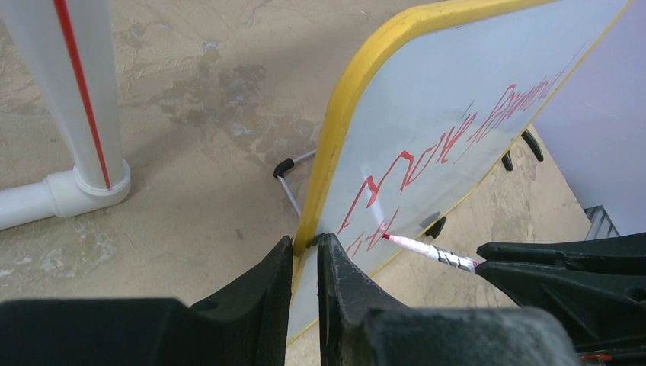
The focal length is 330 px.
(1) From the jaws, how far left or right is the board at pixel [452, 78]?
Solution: right: 2.2 in
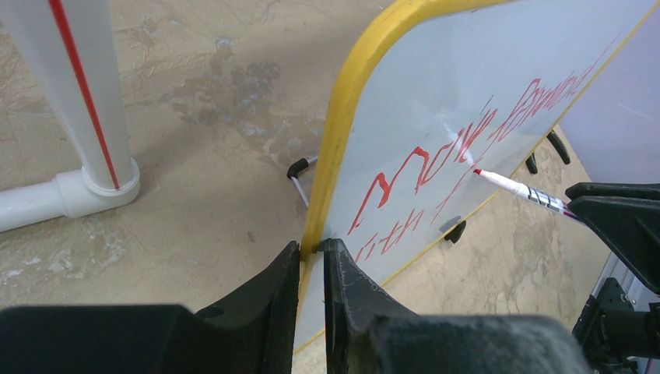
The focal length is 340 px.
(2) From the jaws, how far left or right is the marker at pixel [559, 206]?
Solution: right: 6.9 in
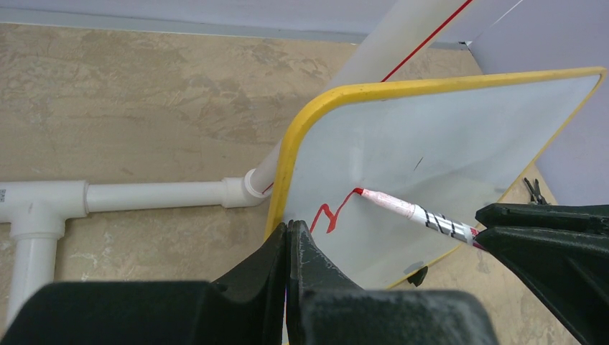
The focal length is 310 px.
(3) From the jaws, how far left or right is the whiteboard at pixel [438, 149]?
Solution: right: 3.6 in
